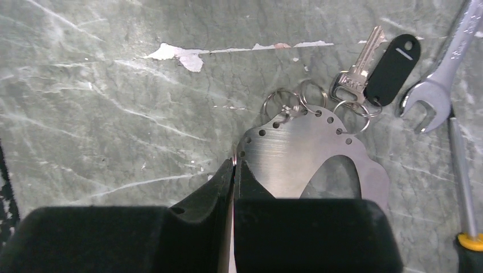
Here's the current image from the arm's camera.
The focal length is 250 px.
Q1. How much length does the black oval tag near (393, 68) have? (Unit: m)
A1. 0.049 meters

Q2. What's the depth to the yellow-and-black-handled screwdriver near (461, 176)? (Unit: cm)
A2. 17.2 centimeters

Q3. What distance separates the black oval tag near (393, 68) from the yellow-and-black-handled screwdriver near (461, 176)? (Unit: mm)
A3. 93 millimeters

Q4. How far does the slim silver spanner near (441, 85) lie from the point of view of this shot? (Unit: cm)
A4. 15.7 centimeters

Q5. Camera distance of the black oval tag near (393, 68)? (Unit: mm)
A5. 156 millimeters

